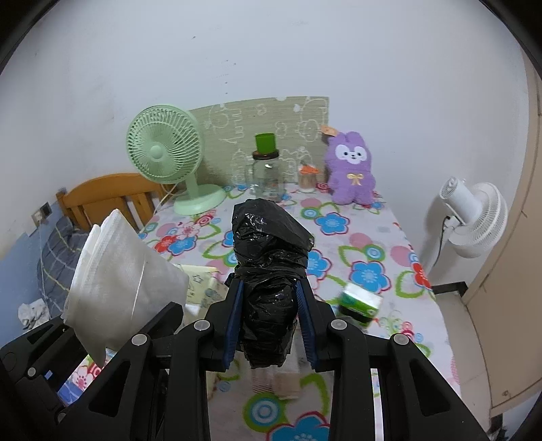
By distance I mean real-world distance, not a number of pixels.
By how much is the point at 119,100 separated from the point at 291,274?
0.871 meters

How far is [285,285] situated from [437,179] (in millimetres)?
808

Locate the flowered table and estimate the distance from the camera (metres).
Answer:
(379,244), 0.399 metres

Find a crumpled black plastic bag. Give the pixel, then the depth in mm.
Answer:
(267, 271), 116 mm

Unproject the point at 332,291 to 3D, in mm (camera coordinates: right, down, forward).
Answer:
(103, 96, 323)

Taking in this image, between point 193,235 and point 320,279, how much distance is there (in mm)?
317

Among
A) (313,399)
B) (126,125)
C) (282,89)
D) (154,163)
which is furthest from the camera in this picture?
(126,125)

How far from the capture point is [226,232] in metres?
0.482

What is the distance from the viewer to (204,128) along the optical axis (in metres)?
0.591

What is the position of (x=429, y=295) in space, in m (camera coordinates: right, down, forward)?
(0.284, 0.112, 0.277)

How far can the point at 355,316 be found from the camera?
24.1 cm

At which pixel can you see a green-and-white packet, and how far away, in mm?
[361,304], 225 mm

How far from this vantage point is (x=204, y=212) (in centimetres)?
57.2

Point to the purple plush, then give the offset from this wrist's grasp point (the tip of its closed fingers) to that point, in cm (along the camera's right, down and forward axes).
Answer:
(352, 169), offset (21.7, -20.1, 37.0)

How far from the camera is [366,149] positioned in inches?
20.23

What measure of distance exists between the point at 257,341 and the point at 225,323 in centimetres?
3.4

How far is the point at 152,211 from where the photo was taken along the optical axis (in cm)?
78.1

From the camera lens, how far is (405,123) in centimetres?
49.3

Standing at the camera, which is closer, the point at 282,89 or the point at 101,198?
the point at 282,89

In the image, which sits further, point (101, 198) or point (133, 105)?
point (101, 198)

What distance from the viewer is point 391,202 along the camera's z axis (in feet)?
2.183
